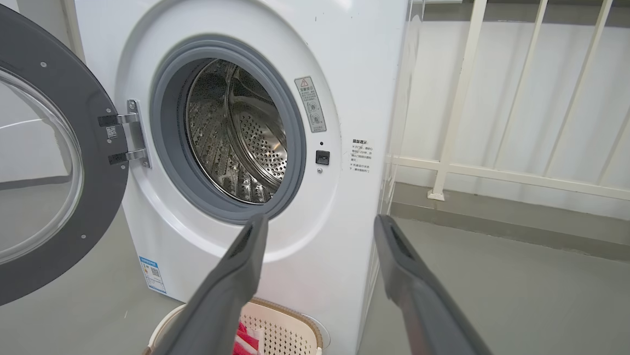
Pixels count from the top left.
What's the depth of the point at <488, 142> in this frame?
1283 mm.
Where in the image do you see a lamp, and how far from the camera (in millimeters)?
Not visible.
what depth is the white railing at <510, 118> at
1120 mm.
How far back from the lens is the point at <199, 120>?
788 mm.
